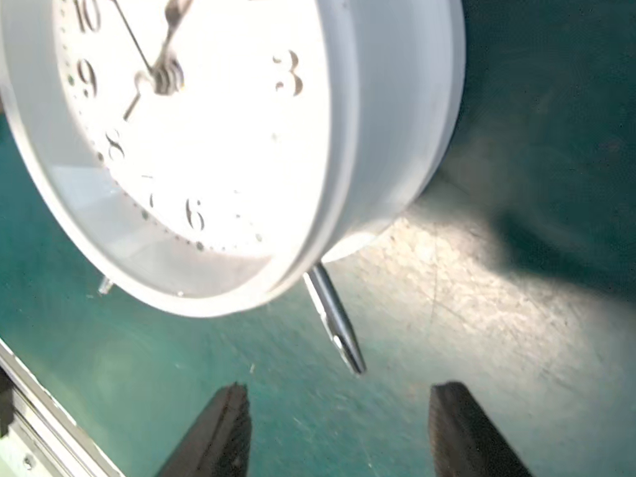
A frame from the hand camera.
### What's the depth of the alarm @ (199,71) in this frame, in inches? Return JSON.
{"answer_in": 3.5}

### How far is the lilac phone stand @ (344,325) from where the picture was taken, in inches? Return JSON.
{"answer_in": null}

